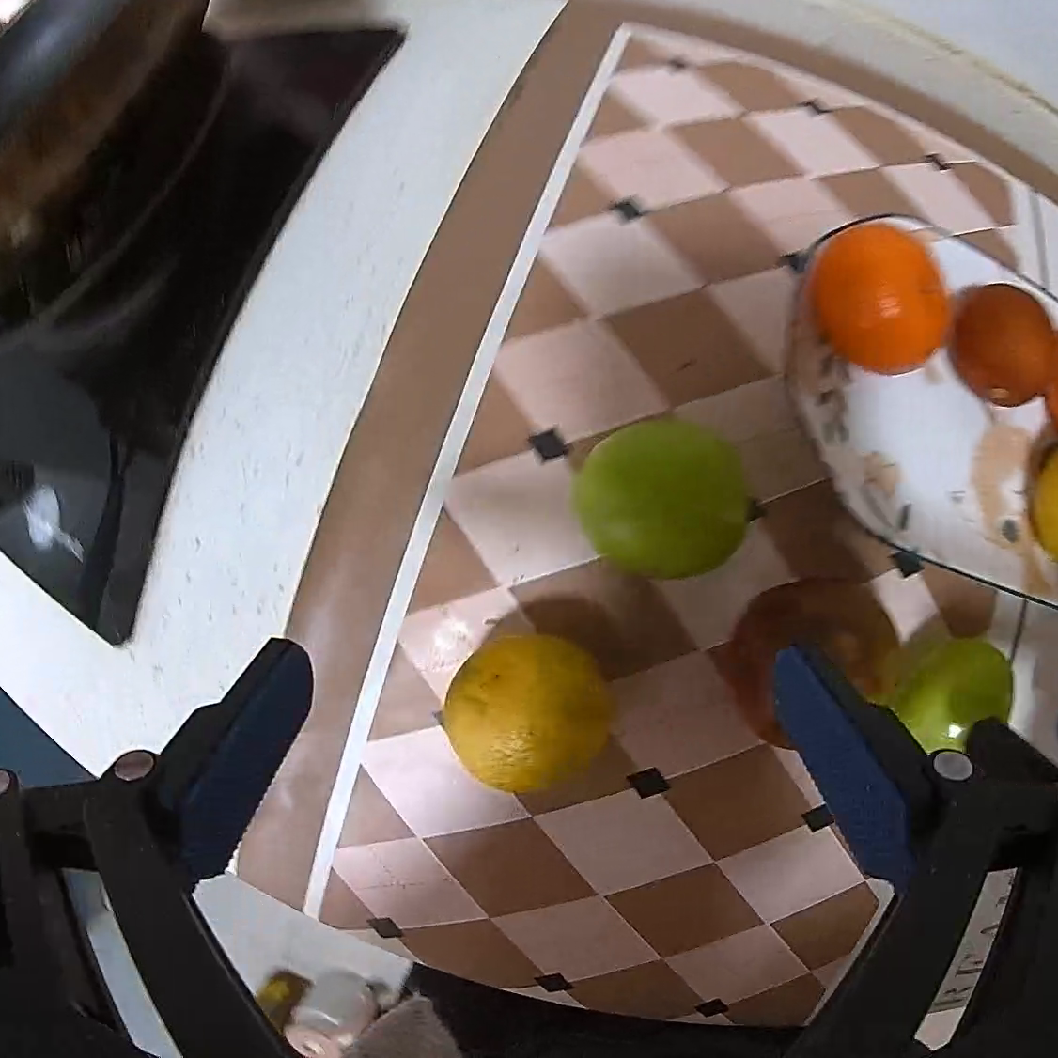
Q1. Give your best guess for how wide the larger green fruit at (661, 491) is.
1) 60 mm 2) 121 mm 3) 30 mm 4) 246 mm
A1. 1) 60 mm

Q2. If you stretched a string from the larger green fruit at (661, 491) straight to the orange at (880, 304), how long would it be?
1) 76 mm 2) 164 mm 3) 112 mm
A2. 3) 112 mm

